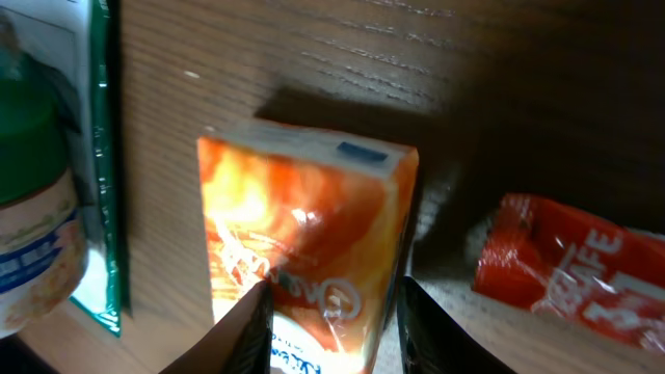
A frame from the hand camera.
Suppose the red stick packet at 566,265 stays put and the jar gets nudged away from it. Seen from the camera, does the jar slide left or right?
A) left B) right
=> A
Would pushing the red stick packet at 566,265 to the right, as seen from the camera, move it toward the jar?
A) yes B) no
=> B
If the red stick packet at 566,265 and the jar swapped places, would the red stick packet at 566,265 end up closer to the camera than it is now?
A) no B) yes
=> A
